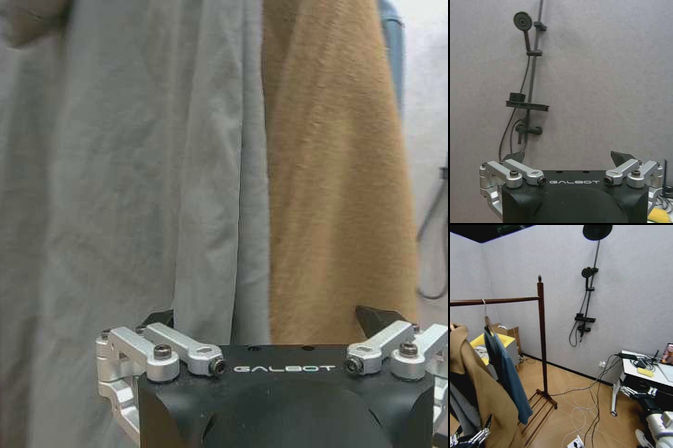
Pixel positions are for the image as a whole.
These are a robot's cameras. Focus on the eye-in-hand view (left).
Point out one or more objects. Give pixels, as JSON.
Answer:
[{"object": "jacket", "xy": [120, 187]}, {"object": "tan coat", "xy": [340, 177]}]

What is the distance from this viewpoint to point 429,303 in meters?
1.425

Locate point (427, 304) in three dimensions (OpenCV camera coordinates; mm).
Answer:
(833, 330, 1427)

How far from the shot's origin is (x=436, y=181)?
1.389 metres

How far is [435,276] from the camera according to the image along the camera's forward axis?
140.7cm

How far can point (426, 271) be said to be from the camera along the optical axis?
142.4cm

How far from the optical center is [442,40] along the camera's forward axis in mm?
1353

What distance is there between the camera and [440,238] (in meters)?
1.388

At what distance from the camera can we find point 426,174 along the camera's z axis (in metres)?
1.408

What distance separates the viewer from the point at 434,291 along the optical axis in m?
1.413
